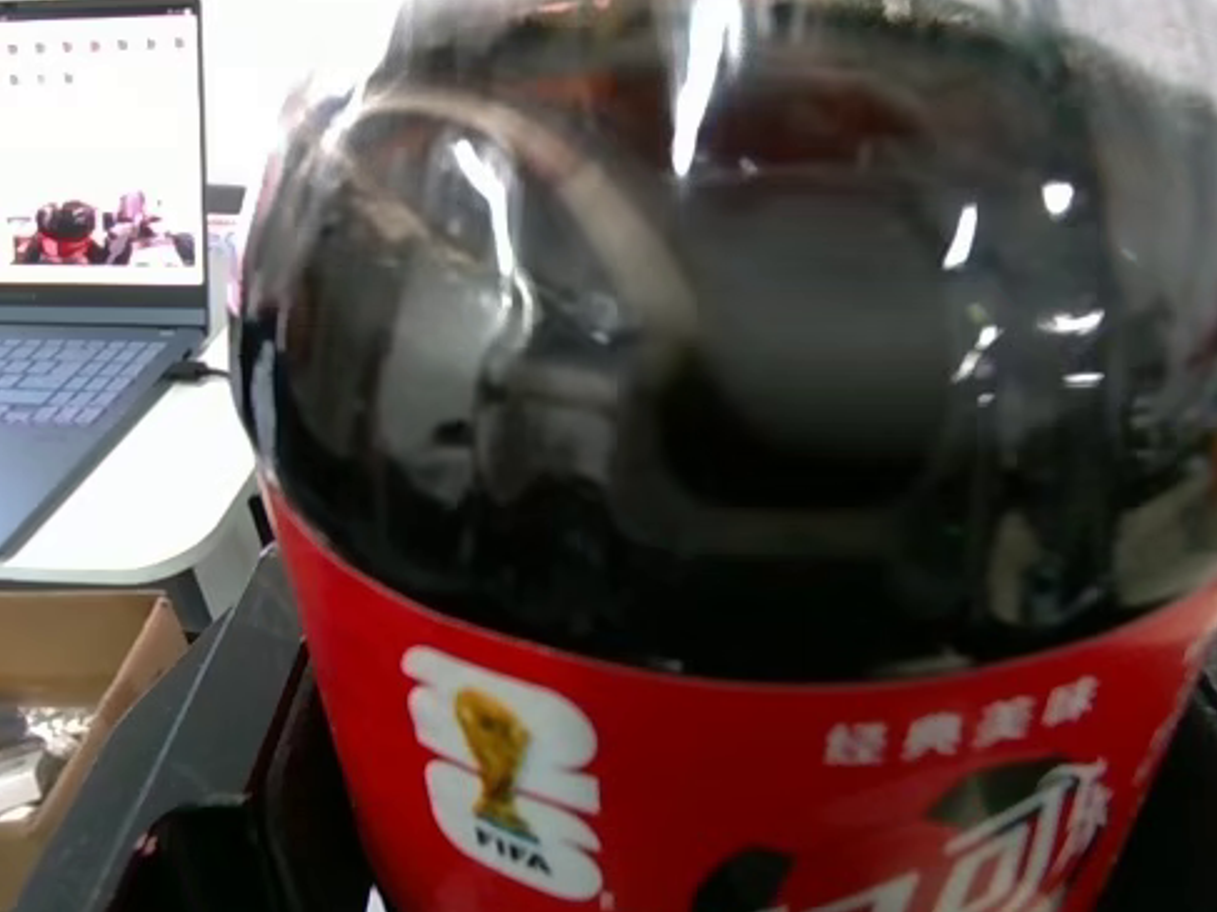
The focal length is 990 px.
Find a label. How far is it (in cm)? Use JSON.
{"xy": [630, 848], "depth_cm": 5.3}
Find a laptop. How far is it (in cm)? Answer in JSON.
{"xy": [13, 143], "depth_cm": 71.4}
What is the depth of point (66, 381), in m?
0.664
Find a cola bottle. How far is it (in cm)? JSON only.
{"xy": [775, 735], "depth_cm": 5.0}
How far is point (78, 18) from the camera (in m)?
0.679
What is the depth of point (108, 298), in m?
0.735
